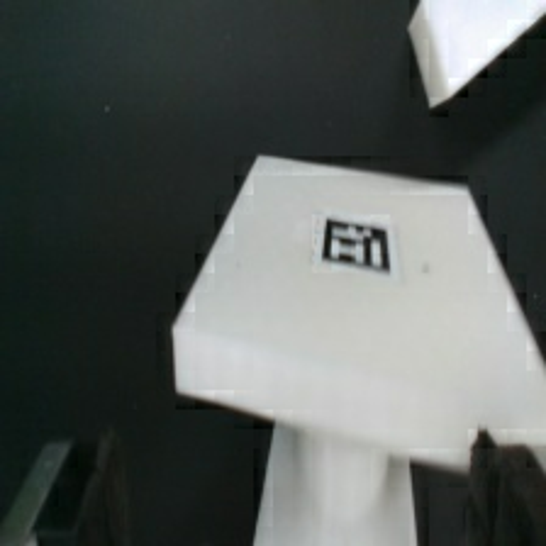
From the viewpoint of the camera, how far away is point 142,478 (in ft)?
0.64

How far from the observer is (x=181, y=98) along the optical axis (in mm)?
174

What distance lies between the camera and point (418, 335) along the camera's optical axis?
94mm

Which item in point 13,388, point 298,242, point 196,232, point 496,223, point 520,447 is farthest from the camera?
point 13,388

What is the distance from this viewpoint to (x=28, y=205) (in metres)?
0.19

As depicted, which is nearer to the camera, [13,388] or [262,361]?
[262,361]

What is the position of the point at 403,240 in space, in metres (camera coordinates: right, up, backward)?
(0.041, 0.005, -0.125)

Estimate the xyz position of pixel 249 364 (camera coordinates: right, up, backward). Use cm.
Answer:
(-0.6, -1.3, -9.0)

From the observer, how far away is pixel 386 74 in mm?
157

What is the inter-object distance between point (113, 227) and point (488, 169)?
0.546 ft

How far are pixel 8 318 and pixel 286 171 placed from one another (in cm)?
15.5

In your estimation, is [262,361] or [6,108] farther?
[6,108]

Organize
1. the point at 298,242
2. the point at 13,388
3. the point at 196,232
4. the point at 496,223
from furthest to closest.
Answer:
the point at 13,388, the point at 196,232, the point at 496,223, the point at 298,242

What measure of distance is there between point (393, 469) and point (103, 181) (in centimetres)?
14.9

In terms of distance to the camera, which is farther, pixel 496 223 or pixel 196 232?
pixel 196 232

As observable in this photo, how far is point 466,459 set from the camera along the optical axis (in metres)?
0.08

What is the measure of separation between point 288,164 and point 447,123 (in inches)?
2.52

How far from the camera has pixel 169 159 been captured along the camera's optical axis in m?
0.18

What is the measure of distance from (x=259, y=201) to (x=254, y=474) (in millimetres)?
82

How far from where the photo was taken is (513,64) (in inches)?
5.83

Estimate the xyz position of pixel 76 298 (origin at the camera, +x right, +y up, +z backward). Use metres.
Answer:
(-0.100, -0.008, -0.193)

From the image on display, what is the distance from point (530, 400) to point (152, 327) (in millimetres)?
155

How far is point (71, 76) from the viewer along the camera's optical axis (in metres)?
0.18
